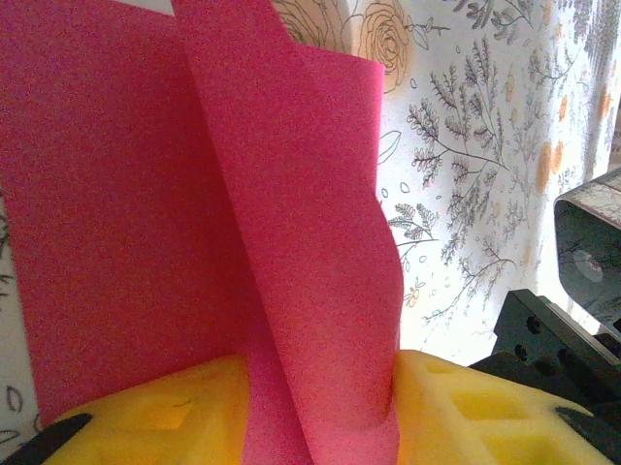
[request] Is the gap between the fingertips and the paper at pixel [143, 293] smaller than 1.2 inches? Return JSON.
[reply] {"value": false}
